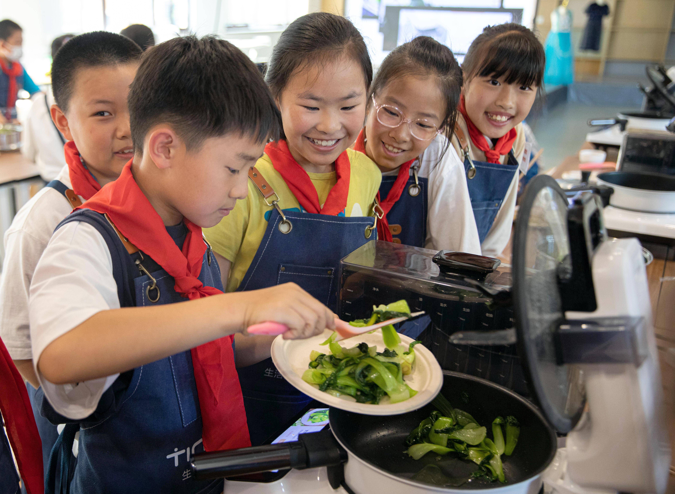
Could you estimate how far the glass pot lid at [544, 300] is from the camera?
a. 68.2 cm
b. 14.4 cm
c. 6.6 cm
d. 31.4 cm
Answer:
a. 68.2 cm
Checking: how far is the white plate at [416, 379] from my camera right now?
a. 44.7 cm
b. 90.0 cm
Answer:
b. 90.0 cm
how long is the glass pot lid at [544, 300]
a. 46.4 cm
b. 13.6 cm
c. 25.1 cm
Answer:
c. 25.1 cm
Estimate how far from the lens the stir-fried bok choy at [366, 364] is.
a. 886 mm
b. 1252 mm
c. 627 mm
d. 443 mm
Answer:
a. 886 mm
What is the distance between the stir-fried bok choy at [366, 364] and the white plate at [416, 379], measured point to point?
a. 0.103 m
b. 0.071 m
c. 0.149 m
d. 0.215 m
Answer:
b. 0.071 m
